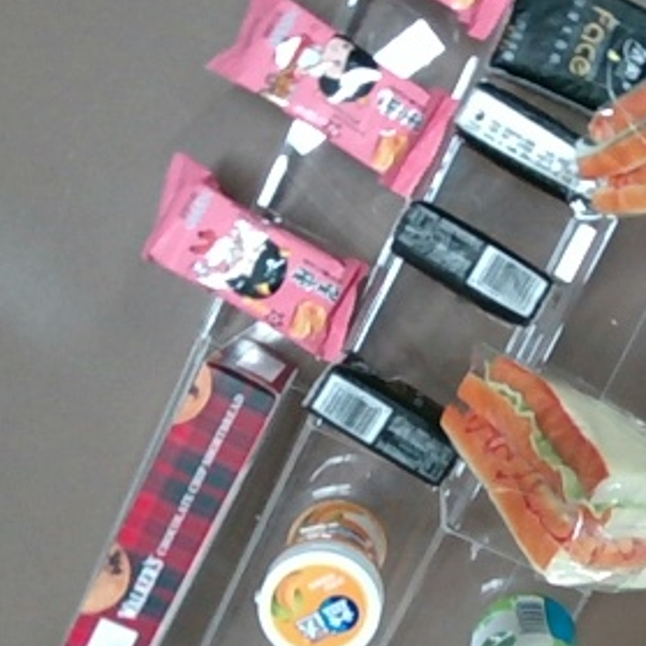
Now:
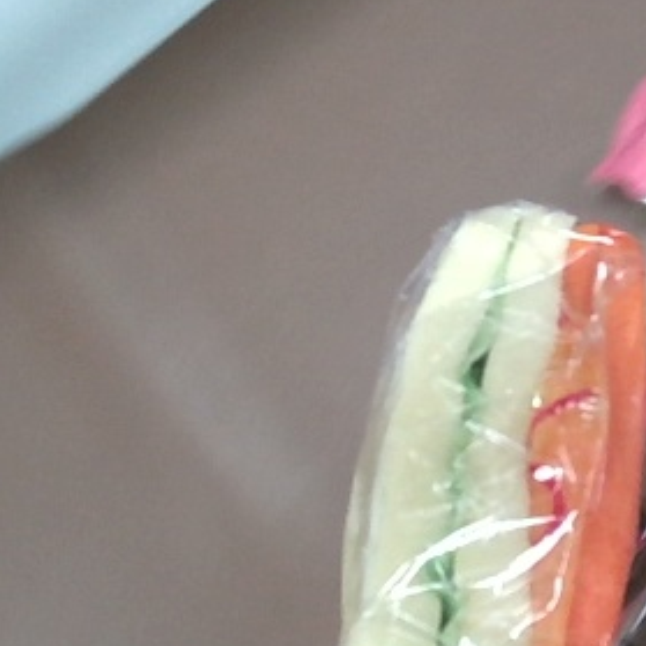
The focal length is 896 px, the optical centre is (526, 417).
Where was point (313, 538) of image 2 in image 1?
[55, 311]
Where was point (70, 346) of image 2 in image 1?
out of view
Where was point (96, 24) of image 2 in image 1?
out of view
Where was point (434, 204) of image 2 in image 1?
out of view
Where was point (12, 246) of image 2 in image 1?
out of view
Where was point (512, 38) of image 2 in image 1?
out of view
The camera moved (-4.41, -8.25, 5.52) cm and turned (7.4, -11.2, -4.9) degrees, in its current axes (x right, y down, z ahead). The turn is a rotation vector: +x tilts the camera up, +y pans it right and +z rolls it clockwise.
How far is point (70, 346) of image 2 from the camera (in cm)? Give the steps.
Match in image 1: out of view, so can't triangulate
Depth ≈ 53.8 cm
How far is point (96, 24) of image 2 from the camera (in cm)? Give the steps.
Match in image 1: out of view, so can't triangulate
Depth ≈ 49.4 cm
